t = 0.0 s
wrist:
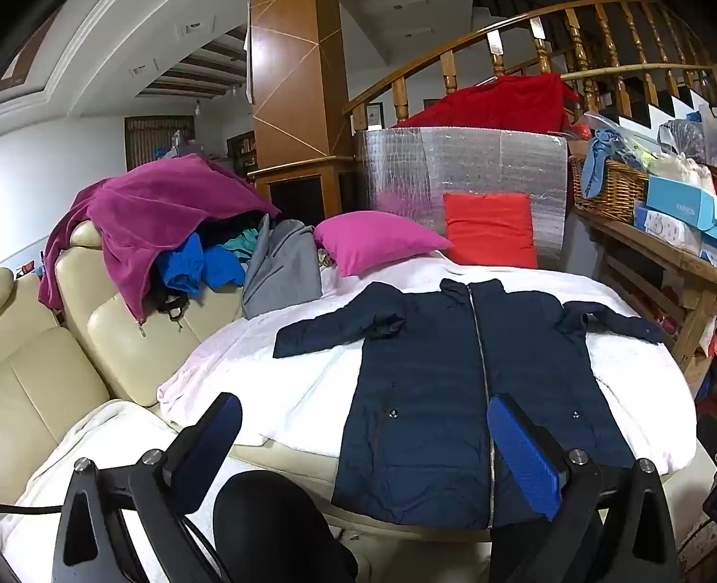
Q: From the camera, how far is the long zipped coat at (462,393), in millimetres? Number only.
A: 435
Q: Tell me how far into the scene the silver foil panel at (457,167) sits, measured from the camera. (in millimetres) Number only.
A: 1195
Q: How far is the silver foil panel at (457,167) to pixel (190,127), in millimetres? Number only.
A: 4821
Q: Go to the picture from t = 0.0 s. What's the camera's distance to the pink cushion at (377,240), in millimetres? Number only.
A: 873
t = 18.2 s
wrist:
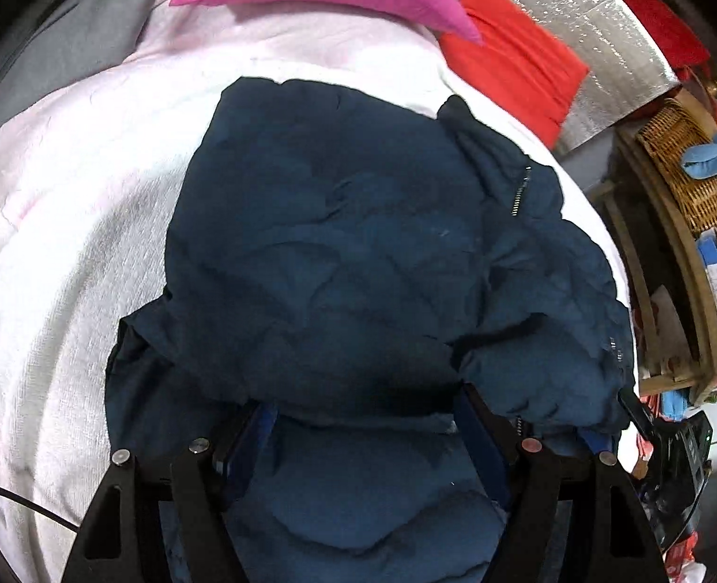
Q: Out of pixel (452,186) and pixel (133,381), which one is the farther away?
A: pixel (452,186)
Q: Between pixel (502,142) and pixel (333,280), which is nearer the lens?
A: pixel (333,280)
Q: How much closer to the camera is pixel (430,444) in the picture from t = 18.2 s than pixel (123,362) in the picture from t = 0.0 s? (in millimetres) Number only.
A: 369
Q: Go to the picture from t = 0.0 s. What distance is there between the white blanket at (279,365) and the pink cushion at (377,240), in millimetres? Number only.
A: 483
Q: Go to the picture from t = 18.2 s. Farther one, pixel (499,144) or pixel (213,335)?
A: pixel (499,144)
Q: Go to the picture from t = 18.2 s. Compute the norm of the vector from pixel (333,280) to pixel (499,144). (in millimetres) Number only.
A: 193
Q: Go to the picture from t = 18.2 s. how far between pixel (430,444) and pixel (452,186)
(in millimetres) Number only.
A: 178
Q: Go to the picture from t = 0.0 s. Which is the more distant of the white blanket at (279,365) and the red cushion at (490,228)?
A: red cushion
